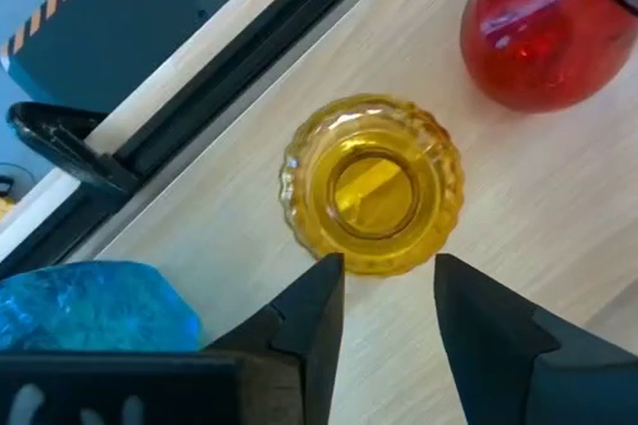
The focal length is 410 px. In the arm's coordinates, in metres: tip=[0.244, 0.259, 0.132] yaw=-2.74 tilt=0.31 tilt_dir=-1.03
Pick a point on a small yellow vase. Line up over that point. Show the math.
Small yellow vase: at (373, 177)
Spot straight below the gripper: (393, 260)
Offset right in the image ≈ -0.006 m
Offset up in the image ≈ 0.025 m
Image right, in the arm's axes = (cos(yaw), sin(yaw)) = (cos(-2.74), sin(-2.74)) = (-0.920, -0.391)
Image up, in the arm's axes = (-sin(yaw), cos(yaw)) = (0.391, -0.920)
Move = offset right * image right + offset up * image up = -0.006 * (-0.920, -0.391) + 0.025 * (0.391, -0.920) = (0.015, -0.021) m
Target = tip + move = (0.244, 0.259) + (0.015, -0.021) = (0.259, 0.238) m
Distance to move = sqrt(0.015^2 + (-0.021)^2) = 0.026 m
Lined up before the move (within 0.02 m)? 0.026 >= 0.02, so no
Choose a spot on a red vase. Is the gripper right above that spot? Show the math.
Red vase: at (552, 20)
Spot straight below the gripper: (393, 260)
Offset right in the image ≈ 0.056 m
Offset up in the image ≈ 0.079 m
Image right, in the arm's axes = (cos(yaw), sin(yaw)) = (cos(-2.74), sin(-2.74)) = (-0.920, -0.391)
Image up, in the arm's axes = (-sin(yaw), cos(yaw)) = (0.391, -0.920)
Move = offset right * image right + offset up * image up = 0.056 * (-0.920, -0.391) + 0.079 * (0.391, -0.920) = (-0.021, -0.095) m
Target = tip + move = (0.244, 0.259) + (-0.021, -0.095) = (0.223, 0.164) m
Distance to move = sqrt((-0.021)^2 + (-0.095)^2) = 0.097 m
Lined up (within 0.02 m)? 0.097 >= 0.02, so no
